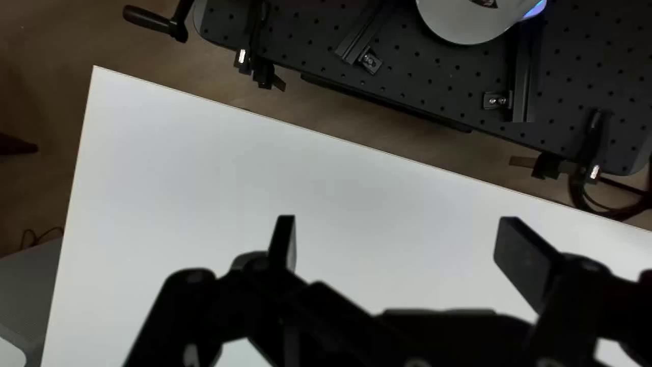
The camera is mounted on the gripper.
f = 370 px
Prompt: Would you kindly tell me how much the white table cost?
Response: I can't tell the table's price from a photo.

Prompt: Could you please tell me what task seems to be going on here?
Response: No clear task; the gripper is over a bare tabletop

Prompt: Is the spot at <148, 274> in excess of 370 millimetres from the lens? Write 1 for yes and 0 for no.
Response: 1

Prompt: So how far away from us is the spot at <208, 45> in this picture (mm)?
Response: approximately 1348 millimetres

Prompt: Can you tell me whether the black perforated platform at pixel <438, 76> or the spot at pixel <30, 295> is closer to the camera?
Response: the black perforated platform

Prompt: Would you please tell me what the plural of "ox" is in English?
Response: Oxen

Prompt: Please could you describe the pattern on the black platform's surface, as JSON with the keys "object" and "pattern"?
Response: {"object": "black platform", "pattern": "grid of small holes"}

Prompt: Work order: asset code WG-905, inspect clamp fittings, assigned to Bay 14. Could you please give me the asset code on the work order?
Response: WG-905

